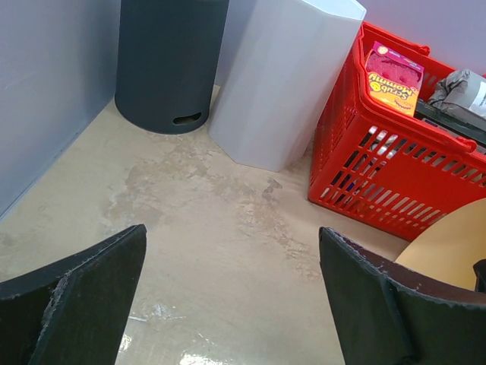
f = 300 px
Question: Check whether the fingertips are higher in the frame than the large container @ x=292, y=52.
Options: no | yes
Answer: no

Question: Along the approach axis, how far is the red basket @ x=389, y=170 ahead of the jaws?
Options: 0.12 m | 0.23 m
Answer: 0.23 m

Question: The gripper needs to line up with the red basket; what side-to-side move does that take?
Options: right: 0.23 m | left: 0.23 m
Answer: right: 0.23 m

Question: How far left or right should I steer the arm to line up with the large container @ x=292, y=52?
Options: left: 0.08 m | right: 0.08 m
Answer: right: 0.08 m

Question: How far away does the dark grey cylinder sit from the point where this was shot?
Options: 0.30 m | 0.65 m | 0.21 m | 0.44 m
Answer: 0.44 m

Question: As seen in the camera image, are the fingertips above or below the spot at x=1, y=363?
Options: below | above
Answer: above

